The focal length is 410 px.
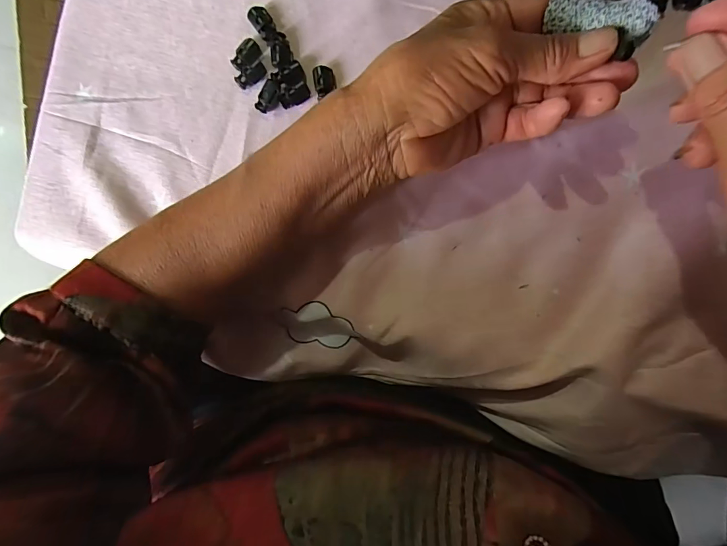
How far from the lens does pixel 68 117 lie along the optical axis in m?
0.285

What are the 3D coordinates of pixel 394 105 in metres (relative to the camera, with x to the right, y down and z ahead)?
(0.014, -0.076, 0.186)

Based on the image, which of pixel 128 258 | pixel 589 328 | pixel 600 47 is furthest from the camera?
pixel 589 328

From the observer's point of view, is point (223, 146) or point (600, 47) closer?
point (600, 47)

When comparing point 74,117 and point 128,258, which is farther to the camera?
point 74,117

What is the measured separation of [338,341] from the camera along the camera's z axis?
0.950ft

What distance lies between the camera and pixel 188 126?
276 mm

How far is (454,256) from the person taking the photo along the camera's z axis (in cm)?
25.0

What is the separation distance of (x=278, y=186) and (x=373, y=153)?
1.97 inches

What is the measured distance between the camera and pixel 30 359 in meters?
0.198

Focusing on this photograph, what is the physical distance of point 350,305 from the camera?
25.8 cm

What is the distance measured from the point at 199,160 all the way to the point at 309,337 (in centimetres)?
14.2

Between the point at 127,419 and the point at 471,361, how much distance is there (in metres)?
0.188

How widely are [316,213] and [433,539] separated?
15.7cm

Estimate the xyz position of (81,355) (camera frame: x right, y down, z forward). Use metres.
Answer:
(-0.137, 0.040, 0.198)

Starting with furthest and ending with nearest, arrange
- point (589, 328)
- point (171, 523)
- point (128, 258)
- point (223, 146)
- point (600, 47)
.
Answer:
point (223, 146), point (589, 328), point (128, 258), point (600, 47), point (171, 523)

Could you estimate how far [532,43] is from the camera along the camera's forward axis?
185 mm

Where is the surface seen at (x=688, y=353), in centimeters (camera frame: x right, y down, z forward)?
(18.7, 4.6, 23.5)

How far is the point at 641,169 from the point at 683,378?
12.2cm

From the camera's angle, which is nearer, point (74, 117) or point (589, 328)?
point (589, 328)

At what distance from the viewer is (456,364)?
0.254 meters

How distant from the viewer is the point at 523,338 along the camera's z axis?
0.243 metres

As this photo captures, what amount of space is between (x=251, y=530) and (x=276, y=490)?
0.016 m
